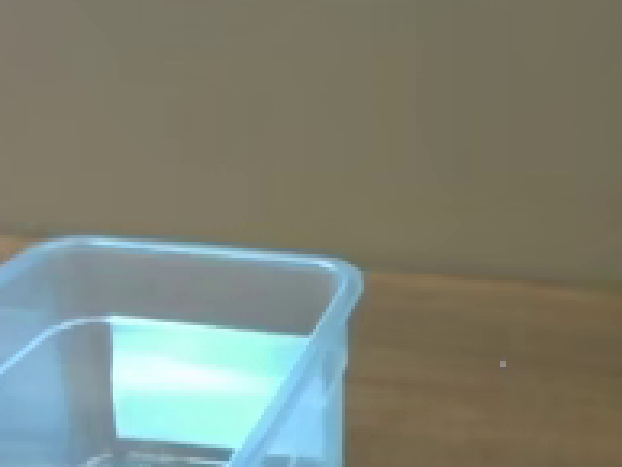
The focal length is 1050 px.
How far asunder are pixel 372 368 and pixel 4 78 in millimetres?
297

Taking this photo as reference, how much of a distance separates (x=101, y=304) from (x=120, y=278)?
15mm

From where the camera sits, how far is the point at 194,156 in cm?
66.3

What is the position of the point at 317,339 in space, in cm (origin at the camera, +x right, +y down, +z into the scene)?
(0.3, 3.5, 35.3)

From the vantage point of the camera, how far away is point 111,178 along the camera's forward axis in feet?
2.25

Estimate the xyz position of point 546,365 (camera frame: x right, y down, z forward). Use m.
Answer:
(0.119, 0.067, 0.523)

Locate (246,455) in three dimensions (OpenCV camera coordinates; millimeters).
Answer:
(-17, 61, 295)

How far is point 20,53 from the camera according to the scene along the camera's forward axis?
2.197 ft

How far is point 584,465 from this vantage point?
1.443ft

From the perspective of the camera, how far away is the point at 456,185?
619 millimetres

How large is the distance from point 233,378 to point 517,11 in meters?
0.26

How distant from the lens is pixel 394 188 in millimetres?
632

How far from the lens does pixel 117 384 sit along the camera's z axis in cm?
45.6

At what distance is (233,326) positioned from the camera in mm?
425

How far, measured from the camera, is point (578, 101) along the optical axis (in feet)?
1.89
